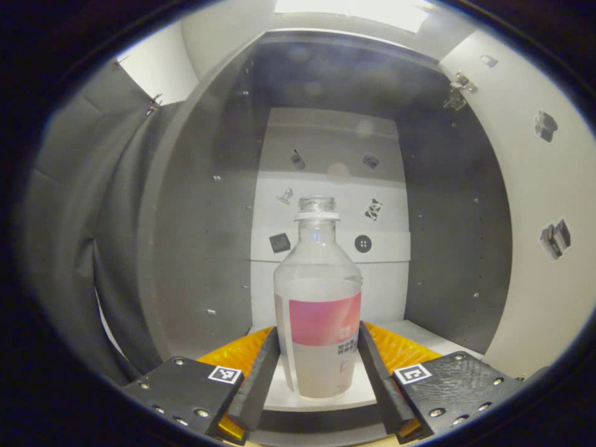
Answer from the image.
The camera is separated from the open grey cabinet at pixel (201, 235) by 200 mm.
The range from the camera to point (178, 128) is 132 mm.
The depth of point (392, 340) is 95 mm.
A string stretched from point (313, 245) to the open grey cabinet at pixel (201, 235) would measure 142 mm.
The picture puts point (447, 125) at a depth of 256 mm.
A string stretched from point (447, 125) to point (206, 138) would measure 407 mm.
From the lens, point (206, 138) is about 184 mm away.
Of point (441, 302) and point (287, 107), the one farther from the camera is point (287, 107).
